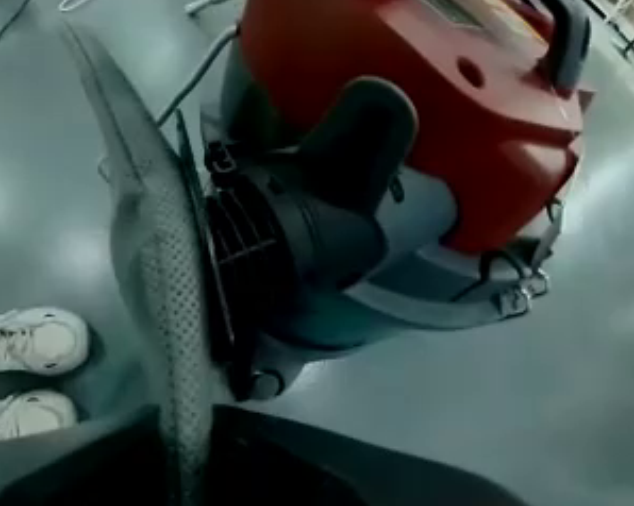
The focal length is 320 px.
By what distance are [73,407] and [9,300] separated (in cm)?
20.6

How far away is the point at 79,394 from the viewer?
13.85 inches

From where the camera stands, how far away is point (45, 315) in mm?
320

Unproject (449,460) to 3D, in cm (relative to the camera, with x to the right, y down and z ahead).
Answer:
(25.8, 35.7, 54.0)

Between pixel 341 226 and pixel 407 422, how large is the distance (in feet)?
1.71

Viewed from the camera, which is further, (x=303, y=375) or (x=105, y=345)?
(x=303, y=375)

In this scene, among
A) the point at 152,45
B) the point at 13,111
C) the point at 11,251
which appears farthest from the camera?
the point at 152,45

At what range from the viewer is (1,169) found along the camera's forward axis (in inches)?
15.62

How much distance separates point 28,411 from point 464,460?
71.0cm

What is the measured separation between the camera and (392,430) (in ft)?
1.70

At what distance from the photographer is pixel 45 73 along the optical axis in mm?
499

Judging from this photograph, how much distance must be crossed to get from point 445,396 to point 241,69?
0.61m

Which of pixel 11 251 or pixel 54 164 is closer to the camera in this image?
pixel 11 251

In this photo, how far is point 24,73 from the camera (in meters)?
0.48

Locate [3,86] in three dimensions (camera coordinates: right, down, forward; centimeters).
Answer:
(-68.2, -40.7, 44.8)

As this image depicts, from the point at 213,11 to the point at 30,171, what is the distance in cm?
65.9

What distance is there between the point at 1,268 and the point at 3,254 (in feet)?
0.09

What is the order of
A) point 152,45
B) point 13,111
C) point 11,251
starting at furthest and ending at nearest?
point 152,45, point 13,111, point 11,251

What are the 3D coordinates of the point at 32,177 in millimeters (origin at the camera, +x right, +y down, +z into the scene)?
(-500, -144, 419)

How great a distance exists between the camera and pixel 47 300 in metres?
0.37

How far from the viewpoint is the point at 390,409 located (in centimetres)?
52.7

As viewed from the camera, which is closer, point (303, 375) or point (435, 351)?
point (303, 375)

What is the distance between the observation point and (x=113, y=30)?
60.5 cm
